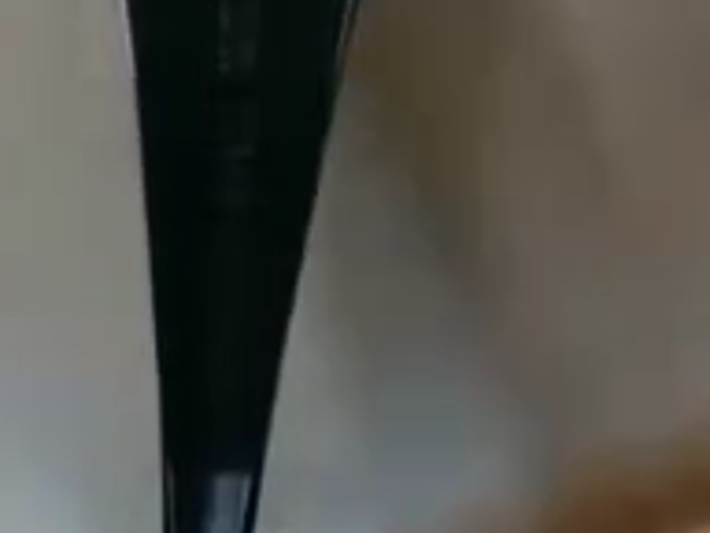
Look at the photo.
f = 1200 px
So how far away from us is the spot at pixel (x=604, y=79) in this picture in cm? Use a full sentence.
Looking through the camera, the spot at pixel (x=604, y=79) is about 10 cm away.
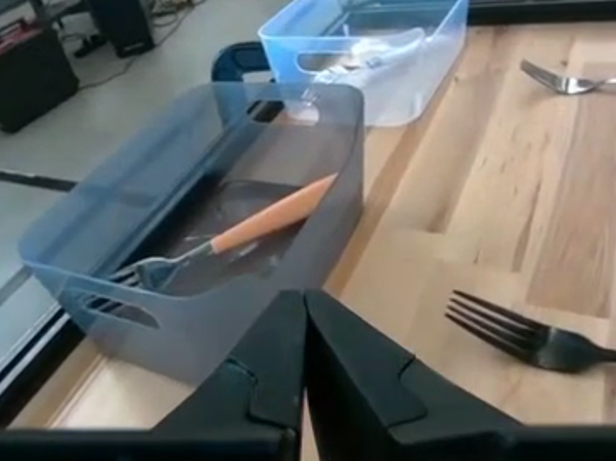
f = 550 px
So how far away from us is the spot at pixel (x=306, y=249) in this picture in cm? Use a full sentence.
Looking through the camera, the spot at pixel (x=306, y=249) is about 30 cm away.
